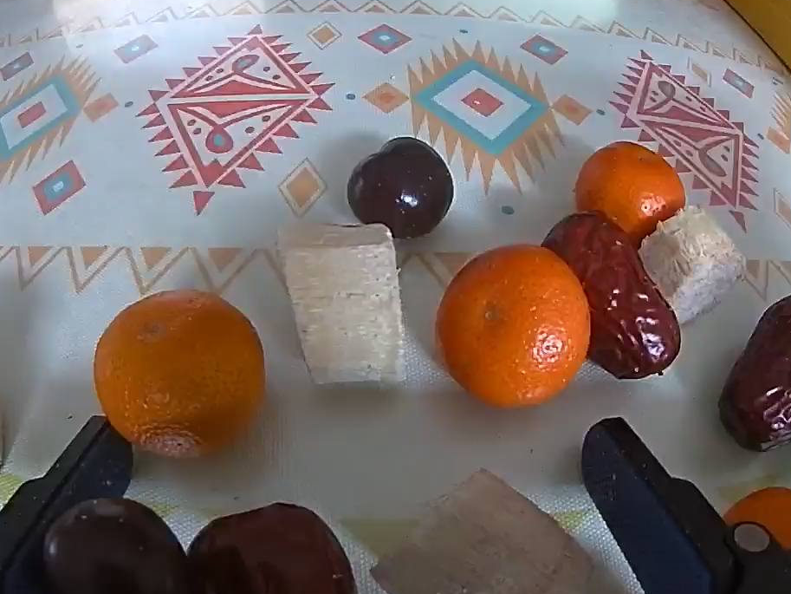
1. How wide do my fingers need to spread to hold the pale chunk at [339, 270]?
About 20 millimetres.
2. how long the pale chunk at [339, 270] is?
Somewhere around 32 millimetres.
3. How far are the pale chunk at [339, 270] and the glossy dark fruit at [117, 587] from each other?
It's about 69 millimetres.
